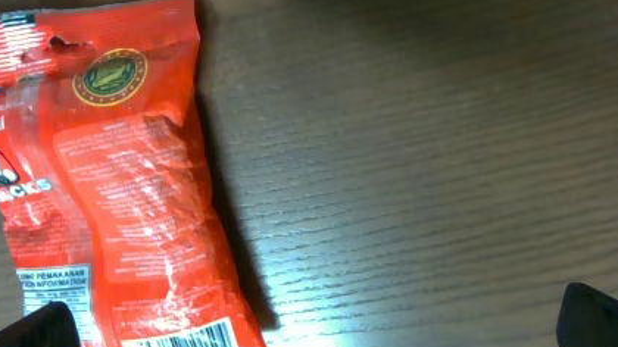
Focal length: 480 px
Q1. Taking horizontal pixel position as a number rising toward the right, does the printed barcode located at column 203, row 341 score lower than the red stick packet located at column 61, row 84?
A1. No.

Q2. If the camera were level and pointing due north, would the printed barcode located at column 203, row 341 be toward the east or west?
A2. West.

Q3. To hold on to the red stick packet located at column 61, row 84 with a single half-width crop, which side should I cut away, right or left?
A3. Right.

